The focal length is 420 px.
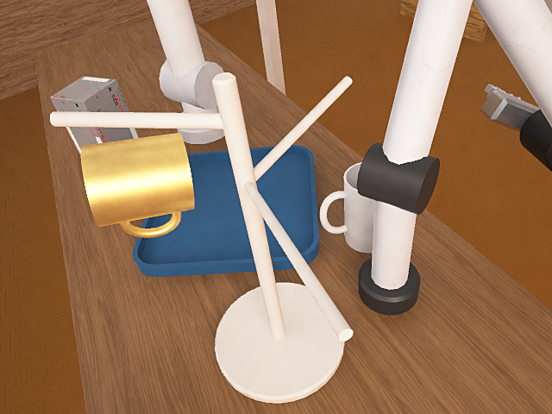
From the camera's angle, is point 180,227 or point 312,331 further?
point 180,227

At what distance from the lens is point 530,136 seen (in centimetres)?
54.0

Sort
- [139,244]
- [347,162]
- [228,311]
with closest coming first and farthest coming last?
[228,311], [139,244], [347,162]

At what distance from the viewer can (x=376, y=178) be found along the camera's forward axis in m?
0.406

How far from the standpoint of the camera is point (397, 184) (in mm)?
396

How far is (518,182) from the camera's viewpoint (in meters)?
1.924

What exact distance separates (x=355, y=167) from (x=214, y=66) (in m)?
0.386

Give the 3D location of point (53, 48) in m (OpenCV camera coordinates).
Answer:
(-0.755, -0.538, 1.434)

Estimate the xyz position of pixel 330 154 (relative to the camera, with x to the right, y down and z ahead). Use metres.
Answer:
(0.102, -0.098, 0.789)

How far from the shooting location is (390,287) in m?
0.508

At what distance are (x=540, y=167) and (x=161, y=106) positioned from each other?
1.796m

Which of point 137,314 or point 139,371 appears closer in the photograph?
point 139,371

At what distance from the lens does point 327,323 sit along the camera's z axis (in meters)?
0.510

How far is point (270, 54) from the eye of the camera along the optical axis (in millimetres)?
2023

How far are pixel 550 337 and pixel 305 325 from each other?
10.92 inches

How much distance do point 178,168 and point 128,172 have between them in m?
0.041

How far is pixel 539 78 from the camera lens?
0.386 metres

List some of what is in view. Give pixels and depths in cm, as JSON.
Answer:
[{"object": "tray", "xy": [222, 220], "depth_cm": 68.6}, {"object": "mug", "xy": [138, 182], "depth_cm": 36.0}]
